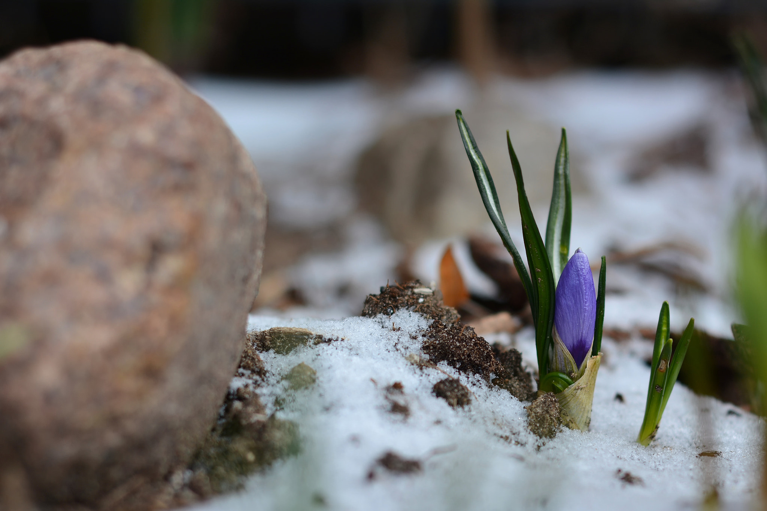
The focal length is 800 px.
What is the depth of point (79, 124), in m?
0.171
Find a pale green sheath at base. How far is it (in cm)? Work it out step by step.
Location: (580, 397)
Opposite edges: (569, 427), (599, 353)
Size in pixels = sqrt((599 - 569)^2 + (427 - 353)^2) = 80 px
Physical size ≈ 2.1 cm
Depth = focal length * physical size / size in pixels = 800 * 2.1 / 80 = 21.0 cm
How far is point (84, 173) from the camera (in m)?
0.166
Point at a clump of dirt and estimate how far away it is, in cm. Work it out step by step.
Location: (452, 337)
Opposite edges: (380, 288), (532, 392)
Size in pixels = sqrt((532 - 380)^2 + (392 - 288)^2) = 184 px
Physical size ≈ 5.1 cm
Depth = focal length * physical size / size in pixels = 800 * 5.1 / 184 = 22.2 cm
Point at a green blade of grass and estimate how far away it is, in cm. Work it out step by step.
Location: (536, 268)
Opposite edges: (506, 132), (545, 372)
Size in pixels = sqrt((545 - 506)^2 + (372 - 132)^2) = 243 px
Physical size ≈ 6.5 cm
Depth = focal length * physical size / size in pixels = 800 * 6.5 / 243 = 21.4 cm
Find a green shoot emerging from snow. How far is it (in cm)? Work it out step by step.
Location: (663, 374)
Opposite edges: (646, 444), (667, 302)
Size in pixels = sqrt((667 - 646)^2 + (444 - 302)^2) = 144 px
Physical size ≈ 3.8 cm
Depth = focal length * physical size / size in pixels = 800 * 3.8 / 144 = 21.1 cm
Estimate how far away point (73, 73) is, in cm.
17.9
